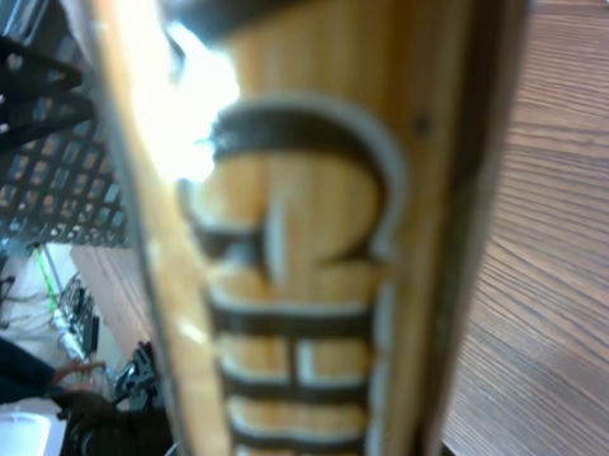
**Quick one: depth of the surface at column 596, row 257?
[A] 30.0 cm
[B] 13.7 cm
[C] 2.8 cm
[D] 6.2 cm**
[A]

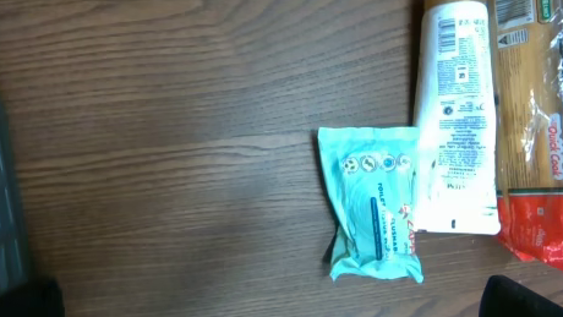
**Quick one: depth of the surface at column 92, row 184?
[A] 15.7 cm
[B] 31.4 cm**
[B]

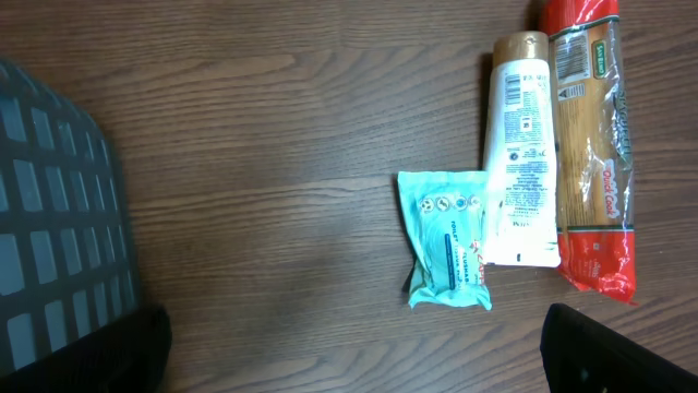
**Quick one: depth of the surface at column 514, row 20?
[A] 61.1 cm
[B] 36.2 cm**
[B]

